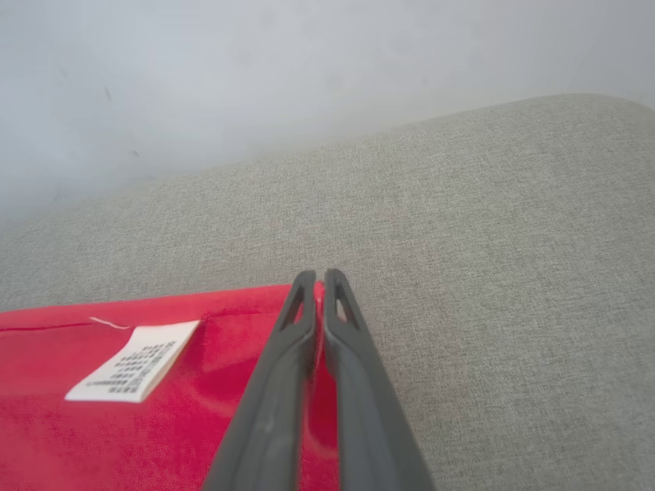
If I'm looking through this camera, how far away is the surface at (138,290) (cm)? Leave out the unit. 17.7
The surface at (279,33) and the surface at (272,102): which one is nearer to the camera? surface at (279,33)
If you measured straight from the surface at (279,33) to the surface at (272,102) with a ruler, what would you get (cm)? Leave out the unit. 9.1
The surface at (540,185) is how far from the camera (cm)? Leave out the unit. 19.5
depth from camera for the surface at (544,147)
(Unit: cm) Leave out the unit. 21.2
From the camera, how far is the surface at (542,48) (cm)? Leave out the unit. 39.3
